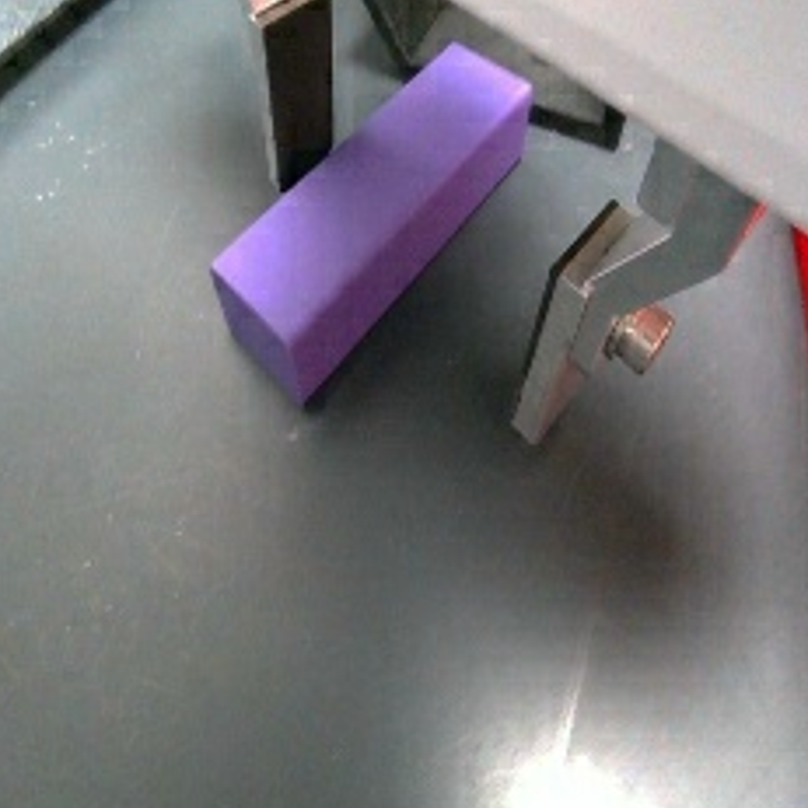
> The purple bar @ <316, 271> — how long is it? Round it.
about 10 centimeters
